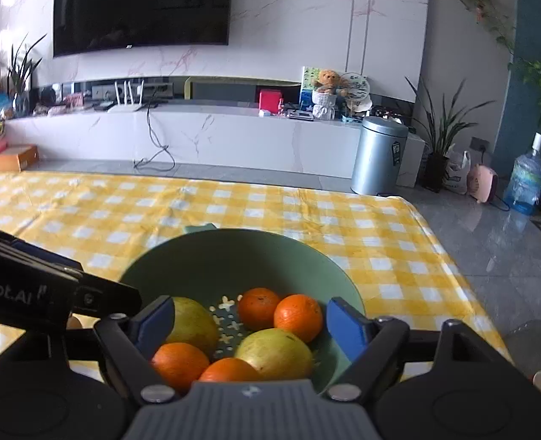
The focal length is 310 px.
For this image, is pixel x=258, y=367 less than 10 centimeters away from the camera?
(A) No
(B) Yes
A
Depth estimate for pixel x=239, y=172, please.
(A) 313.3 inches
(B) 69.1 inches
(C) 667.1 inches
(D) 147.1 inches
B
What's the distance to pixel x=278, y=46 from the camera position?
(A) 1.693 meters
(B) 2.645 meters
A
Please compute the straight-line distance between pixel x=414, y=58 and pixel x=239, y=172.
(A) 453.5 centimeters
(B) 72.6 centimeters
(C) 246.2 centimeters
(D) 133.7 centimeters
D
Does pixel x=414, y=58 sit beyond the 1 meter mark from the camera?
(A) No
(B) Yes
B
